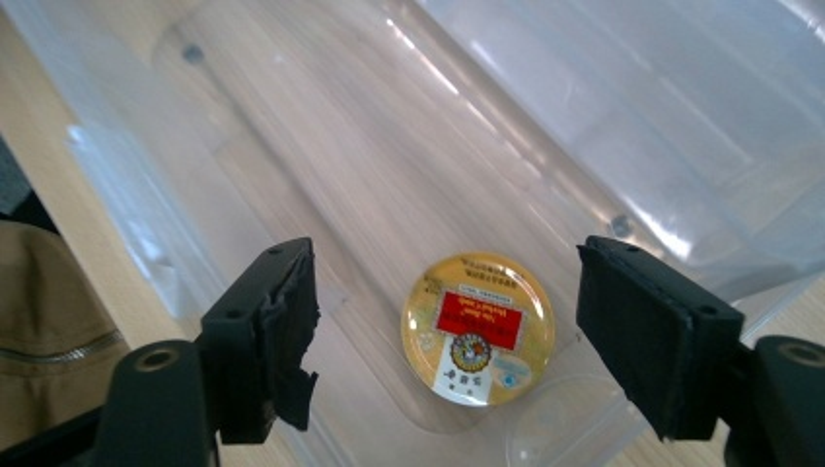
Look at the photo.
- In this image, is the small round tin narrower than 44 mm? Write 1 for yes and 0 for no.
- 0
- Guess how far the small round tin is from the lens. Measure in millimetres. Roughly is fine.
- About 191 mm
